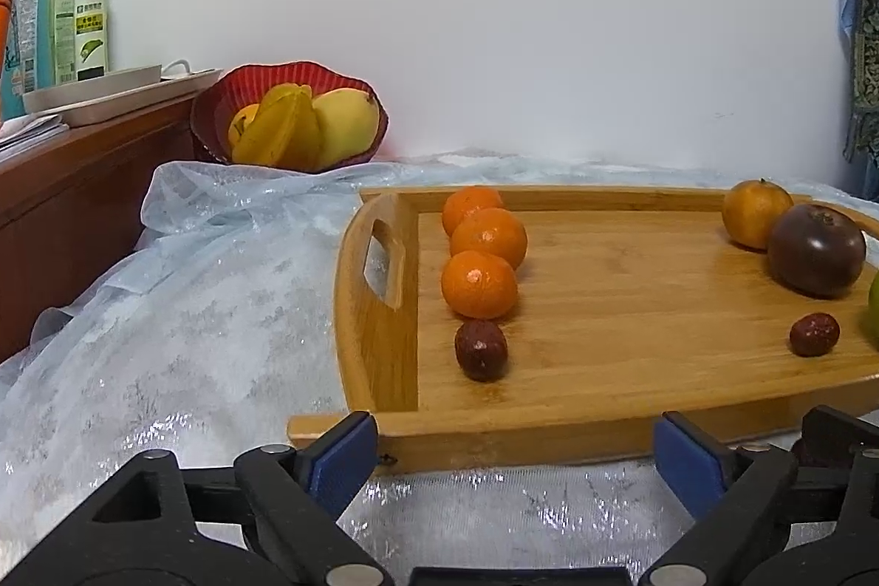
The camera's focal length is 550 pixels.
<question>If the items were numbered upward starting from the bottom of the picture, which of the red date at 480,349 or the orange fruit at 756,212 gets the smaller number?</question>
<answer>the red date</answer>
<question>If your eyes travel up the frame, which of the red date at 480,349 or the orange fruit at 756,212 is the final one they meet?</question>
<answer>the orange fruit</answer>
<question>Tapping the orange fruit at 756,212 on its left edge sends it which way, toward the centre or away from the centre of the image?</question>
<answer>away from the centre</answer>
